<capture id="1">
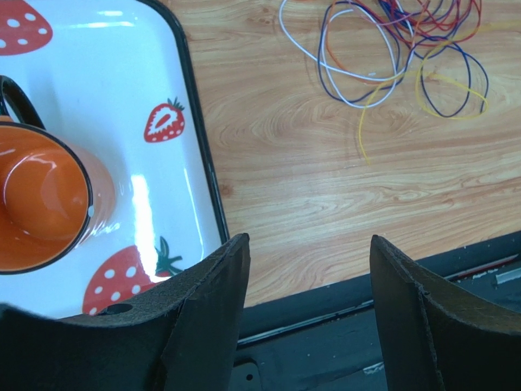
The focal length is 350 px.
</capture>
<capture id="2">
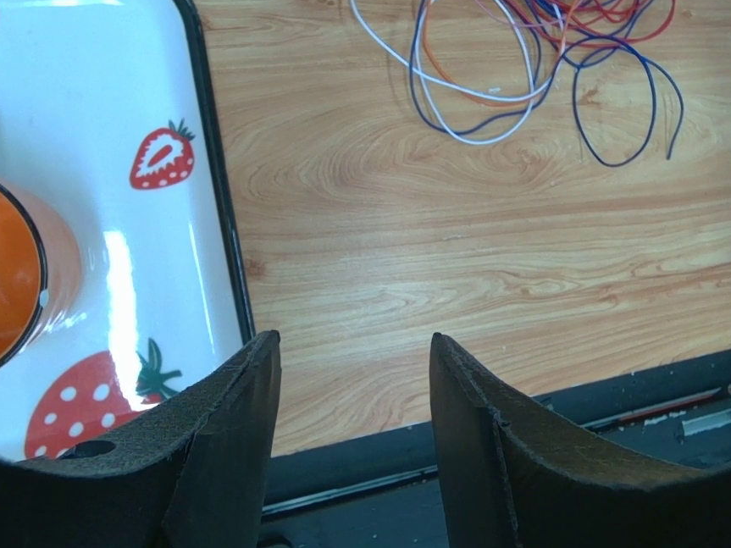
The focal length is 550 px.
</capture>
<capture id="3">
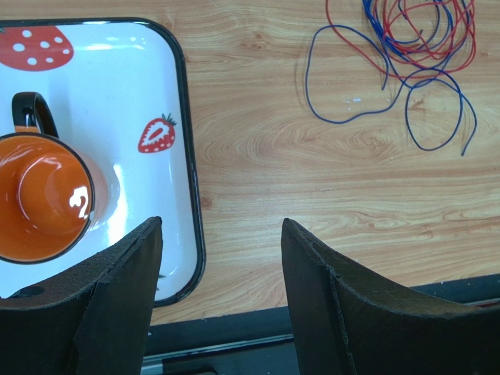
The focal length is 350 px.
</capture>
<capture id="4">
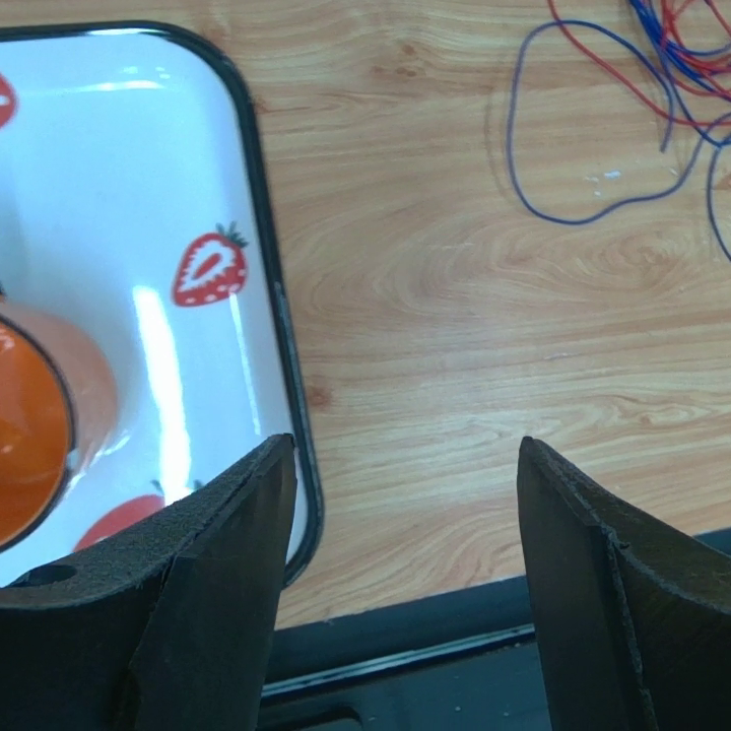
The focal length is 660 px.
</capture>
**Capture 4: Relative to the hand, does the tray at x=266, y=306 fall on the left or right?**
left

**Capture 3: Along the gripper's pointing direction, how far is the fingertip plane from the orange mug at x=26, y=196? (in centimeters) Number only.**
10.5

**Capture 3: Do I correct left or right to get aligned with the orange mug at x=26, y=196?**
left

